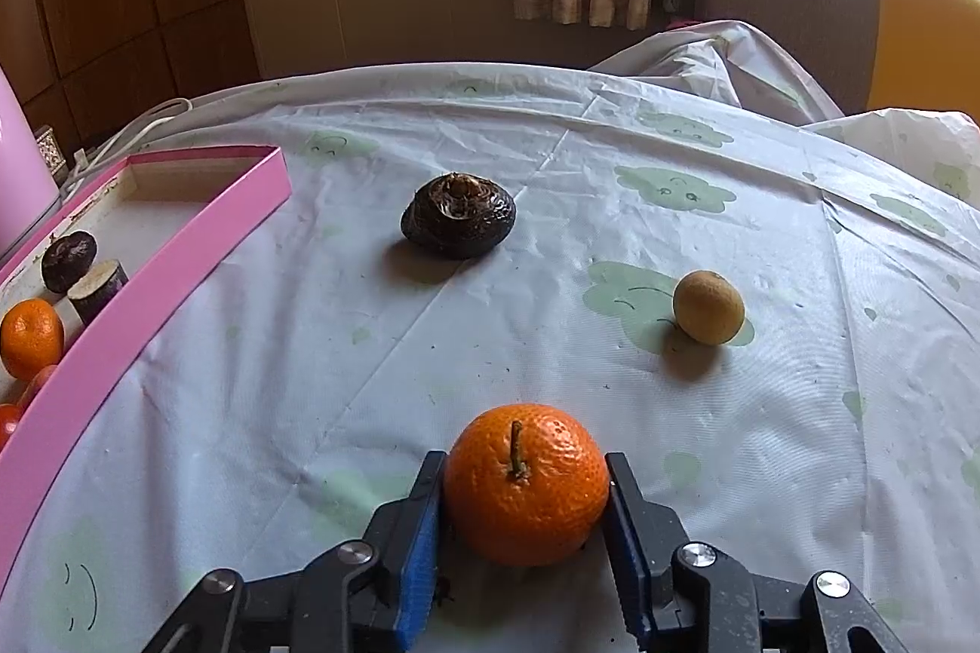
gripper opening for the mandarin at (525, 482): 36 mm
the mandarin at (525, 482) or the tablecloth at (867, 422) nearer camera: The mandarin
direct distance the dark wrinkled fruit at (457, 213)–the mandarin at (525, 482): 124 mm
